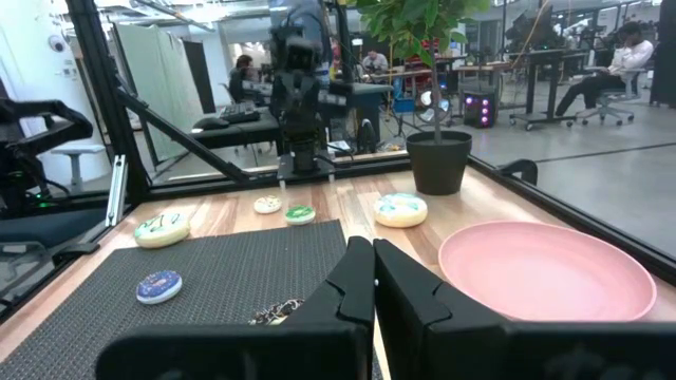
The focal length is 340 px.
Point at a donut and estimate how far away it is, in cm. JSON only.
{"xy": [399, 209], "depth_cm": 51.2}
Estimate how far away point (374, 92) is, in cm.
134.5
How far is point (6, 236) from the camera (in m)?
0.613
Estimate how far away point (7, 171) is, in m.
0.677
